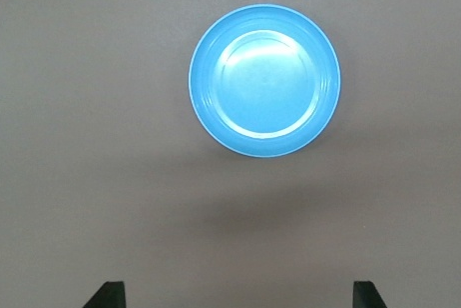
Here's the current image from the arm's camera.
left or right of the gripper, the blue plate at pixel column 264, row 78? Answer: right
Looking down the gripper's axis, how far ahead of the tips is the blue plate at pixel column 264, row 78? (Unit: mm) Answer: 367
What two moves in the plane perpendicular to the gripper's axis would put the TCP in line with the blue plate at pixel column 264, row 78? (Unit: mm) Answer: right: 10 / up: 117
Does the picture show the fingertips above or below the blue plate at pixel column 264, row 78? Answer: below
